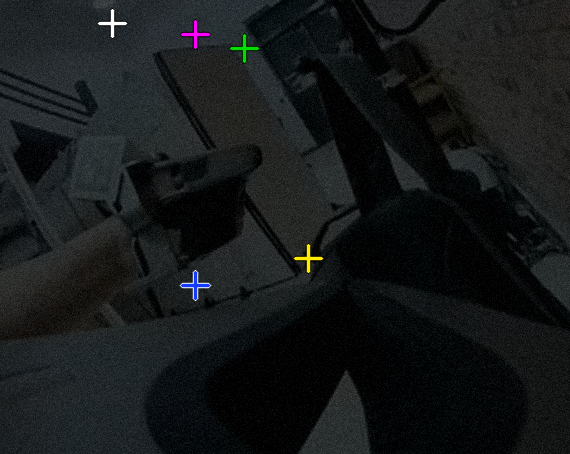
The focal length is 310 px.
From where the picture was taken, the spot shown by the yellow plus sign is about 243 cm away.
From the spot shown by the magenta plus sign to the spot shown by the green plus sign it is 107 cm.
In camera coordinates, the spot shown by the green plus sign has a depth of 525 cm.
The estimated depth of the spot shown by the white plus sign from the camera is 544 cm.
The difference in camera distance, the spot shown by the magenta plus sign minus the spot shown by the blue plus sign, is 252 cm.
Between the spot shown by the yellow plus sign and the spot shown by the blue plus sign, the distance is 102 cm.
